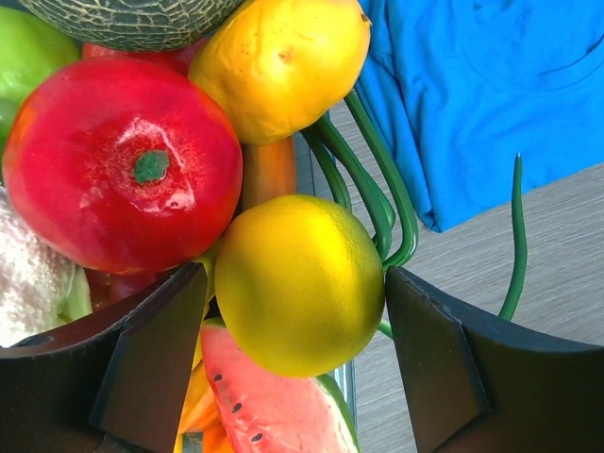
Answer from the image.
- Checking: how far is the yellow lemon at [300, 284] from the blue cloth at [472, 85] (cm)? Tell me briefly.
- Roughly 24.9 centimetres.
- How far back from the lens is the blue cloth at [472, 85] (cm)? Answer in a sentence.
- That's 28.8 centimetres.
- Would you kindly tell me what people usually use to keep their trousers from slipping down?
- A belt.
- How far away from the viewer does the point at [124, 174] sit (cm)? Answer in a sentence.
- I'd say 11.0 centimetres.
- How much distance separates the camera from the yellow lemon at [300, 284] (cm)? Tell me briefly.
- 12.4 centimetres from the camera.
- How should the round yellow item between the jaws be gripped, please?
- Gently, around its widest part.
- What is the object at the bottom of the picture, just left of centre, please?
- It is a slice of watermelon with red flesh and dark seeds.
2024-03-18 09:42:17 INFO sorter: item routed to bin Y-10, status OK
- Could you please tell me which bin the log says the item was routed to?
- Bin Y-10.
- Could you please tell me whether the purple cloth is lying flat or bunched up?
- The cloth is blue, and slightly rumpled.
